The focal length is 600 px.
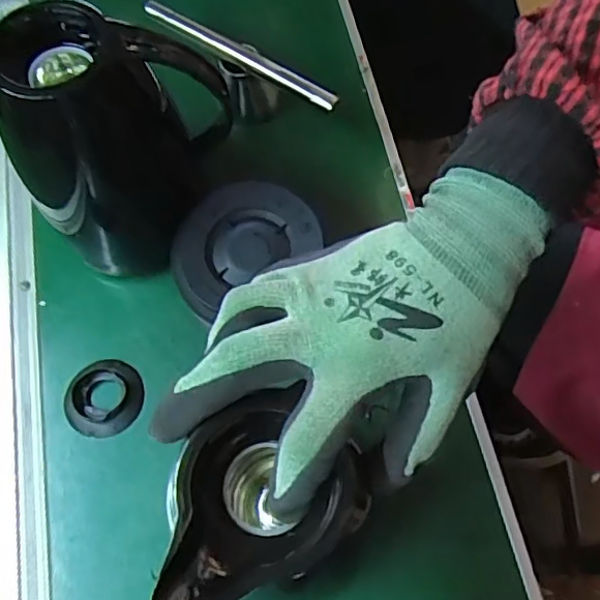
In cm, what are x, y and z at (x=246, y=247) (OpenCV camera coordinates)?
(-4.1, -4.0, 46.2)

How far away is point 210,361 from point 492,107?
0.179 m

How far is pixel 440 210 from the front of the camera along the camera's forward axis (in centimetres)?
26.9

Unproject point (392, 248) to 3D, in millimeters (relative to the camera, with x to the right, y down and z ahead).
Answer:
(42, -23, 271)

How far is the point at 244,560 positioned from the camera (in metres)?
0.257

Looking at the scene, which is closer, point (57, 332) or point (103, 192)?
point (103, 192)

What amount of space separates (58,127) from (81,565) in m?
0.302

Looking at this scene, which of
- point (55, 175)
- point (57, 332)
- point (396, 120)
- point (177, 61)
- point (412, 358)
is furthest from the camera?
point (396, 120)

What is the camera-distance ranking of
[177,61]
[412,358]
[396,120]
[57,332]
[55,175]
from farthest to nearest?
[396,120] → [57,332] → [55,175] → [177,61] → [412,358]

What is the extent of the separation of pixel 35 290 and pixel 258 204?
0.681 feet

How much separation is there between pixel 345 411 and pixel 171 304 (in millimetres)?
291

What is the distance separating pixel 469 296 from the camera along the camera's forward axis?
254mm

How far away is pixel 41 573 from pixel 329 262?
329 millimetres

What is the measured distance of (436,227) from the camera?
0.266 metres

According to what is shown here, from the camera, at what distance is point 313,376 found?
0.256 meters

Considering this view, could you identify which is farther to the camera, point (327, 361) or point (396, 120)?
point (396, 120)

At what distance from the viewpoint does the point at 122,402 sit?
468 millimetres

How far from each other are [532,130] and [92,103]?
0.252 meters

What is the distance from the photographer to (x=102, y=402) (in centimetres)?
47.1

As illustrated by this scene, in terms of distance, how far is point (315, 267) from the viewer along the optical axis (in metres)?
0.285

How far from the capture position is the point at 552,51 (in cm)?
26.5

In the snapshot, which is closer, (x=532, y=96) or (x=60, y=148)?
(x=532, y=96)

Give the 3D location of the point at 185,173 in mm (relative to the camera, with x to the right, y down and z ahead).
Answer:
(-89, -98, 467)
